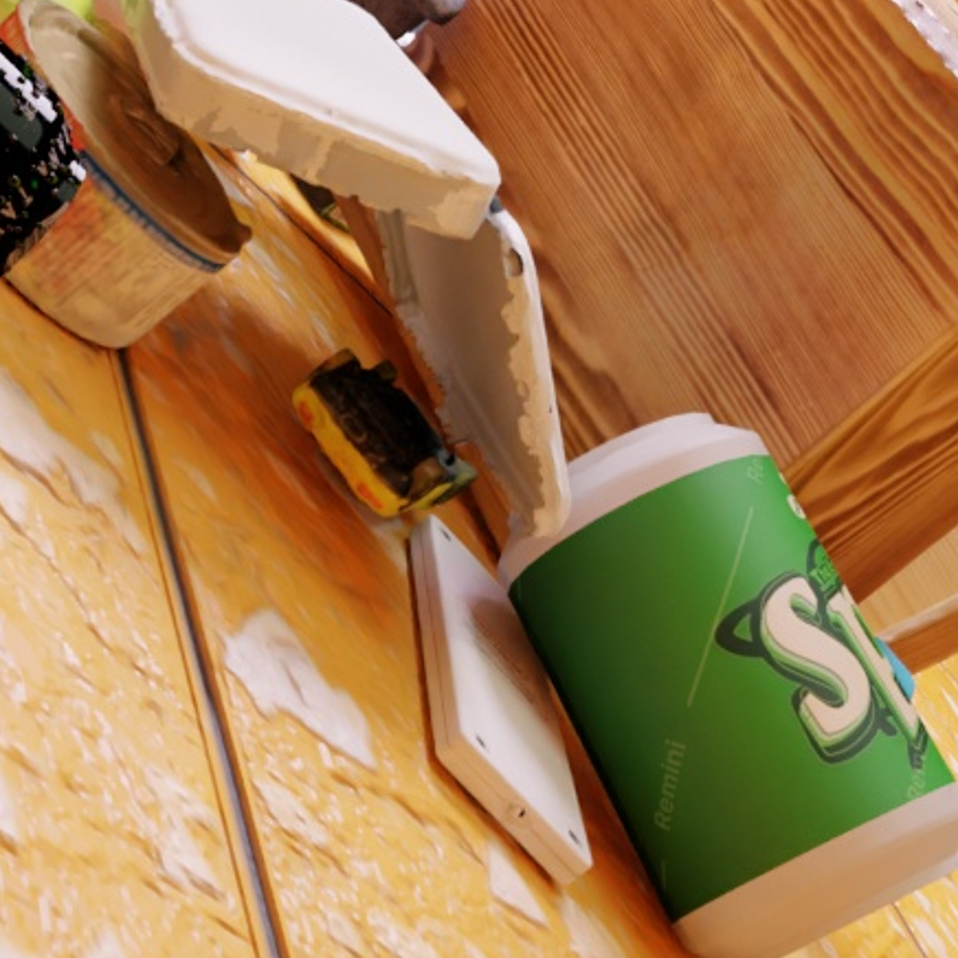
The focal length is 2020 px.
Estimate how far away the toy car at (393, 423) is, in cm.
61.1
